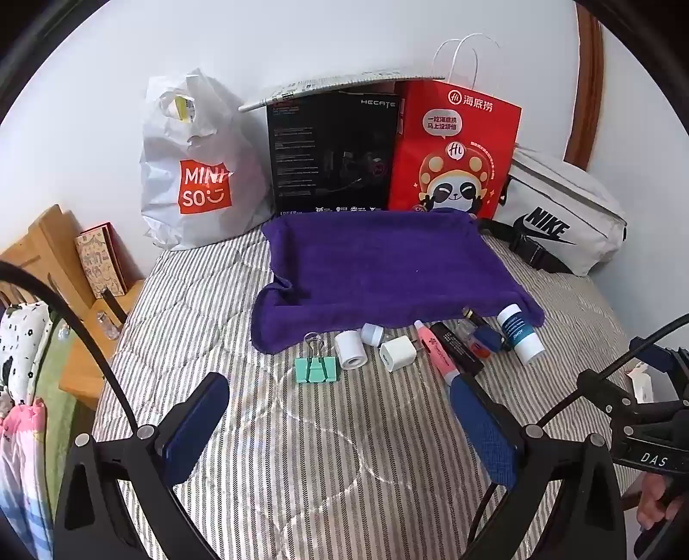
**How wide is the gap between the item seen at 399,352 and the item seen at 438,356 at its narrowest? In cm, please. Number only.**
2.4

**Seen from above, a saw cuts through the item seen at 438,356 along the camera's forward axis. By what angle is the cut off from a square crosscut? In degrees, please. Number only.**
69

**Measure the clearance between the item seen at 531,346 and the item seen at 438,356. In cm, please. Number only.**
8.8

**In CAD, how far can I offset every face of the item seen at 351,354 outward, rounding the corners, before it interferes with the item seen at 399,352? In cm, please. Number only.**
1.6

